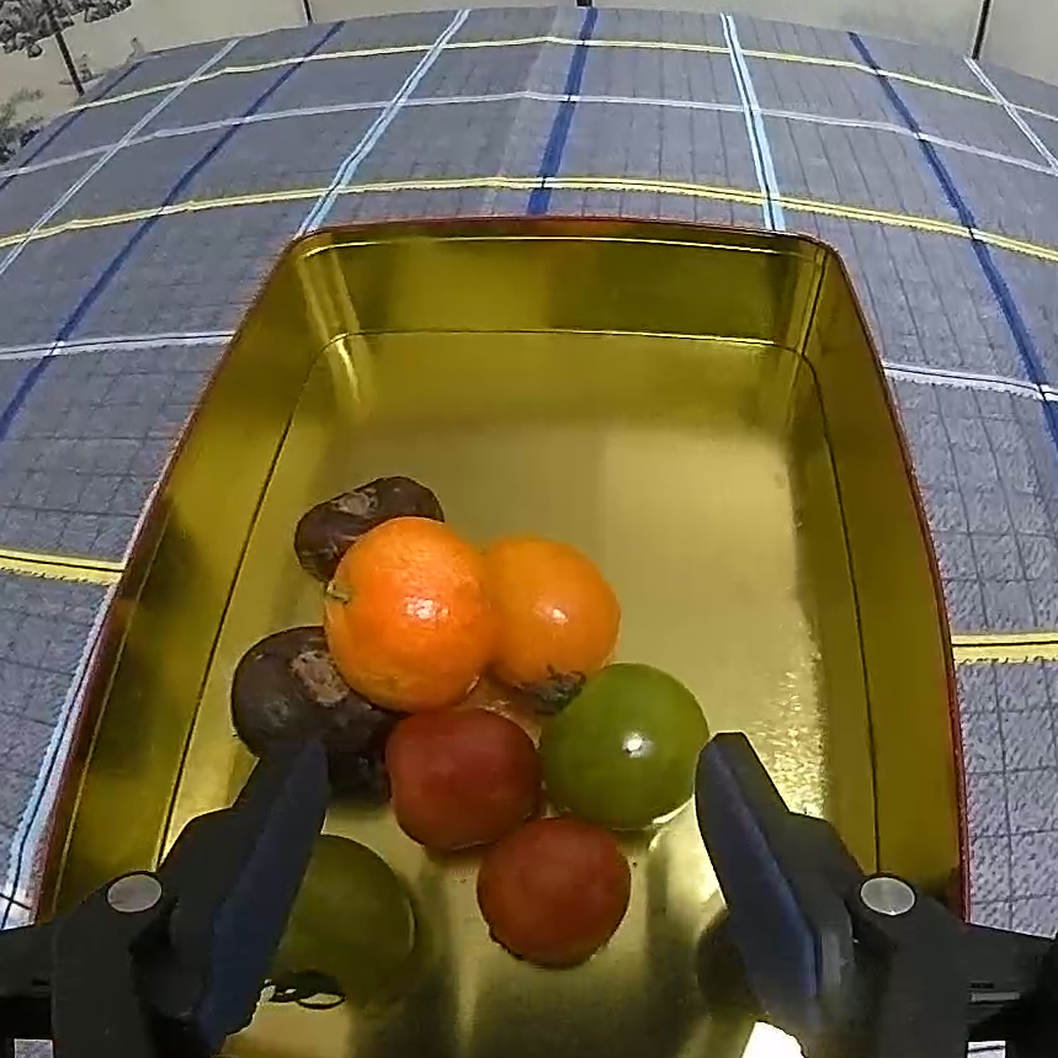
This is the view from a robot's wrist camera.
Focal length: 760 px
If the red tomato at pixel (554, 883) were pushed toward the left edge of the photo, would it get horizontally farther from the dark round fruit at pixel (329, 527)?
A: yes B: no
Answer: B
To drag the dark round fruit at pixel (329, 527) away from the red tomato at pixel (554, 883), should I pull it rightward in the picture?
A: no B: yes
Answer: A
